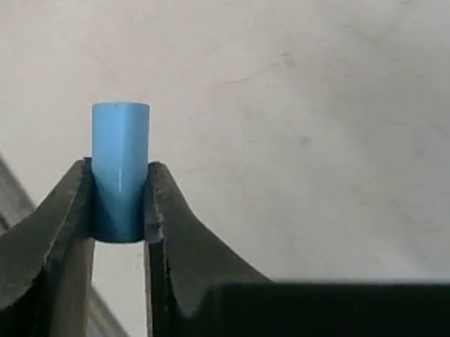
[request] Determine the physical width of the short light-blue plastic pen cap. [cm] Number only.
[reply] 1.2
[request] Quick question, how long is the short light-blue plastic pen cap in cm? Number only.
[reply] 3.1
